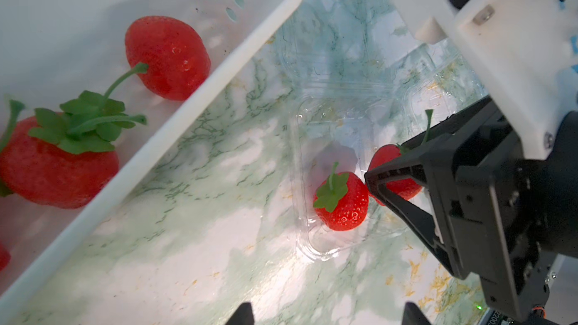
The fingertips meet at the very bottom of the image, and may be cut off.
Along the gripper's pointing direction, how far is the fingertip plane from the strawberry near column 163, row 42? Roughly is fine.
roughly 9cm
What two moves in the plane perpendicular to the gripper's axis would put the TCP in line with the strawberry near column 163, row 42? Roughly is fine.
8cm left, then 7cm up
